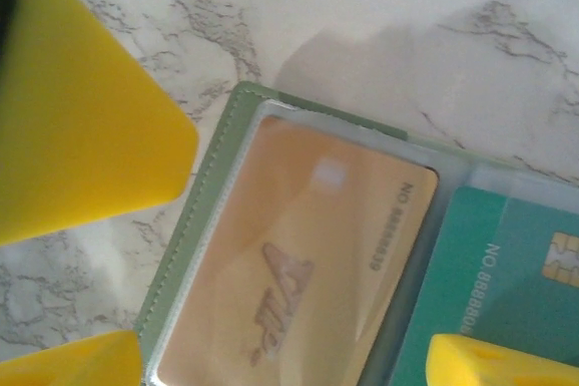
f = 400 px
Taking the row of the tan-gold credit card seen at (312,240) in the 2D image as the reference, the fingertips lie below it.
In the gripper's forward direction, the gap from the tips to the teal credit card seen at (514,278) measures 0.7 cm.
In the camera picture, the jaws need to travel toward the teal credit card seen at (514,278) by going up.
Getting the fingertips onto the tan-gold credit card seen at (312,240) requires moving 0.8 cm right, 1.6 cm up and 2.5 cm forward.
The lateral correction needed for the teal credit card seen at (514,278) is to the right.
